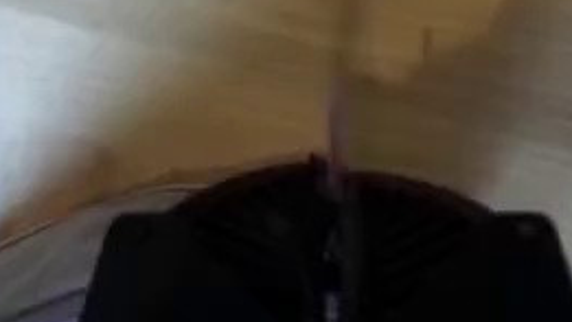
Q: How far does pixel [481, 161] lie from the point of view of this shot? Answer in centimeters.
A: ~29.5 centimeters
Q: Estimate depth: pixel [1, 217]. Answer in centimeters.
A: ~35.9 centimeters
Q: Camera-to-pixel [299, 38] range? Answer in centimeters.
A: ~30.5 centimeters
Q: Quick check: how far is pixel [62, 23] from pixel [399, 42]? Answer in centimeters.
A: ~14.0 centimeters
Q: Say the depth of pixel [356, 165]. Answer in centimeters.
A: ~30.8 centimeters
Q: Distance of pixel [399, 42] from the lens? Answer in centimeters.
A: ~29.5 centimeters
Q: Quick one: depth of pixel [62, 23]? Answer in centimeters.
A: ~33.1 centimeters
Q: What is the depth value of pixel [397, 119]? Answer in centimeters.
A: ~30.1 centimeters
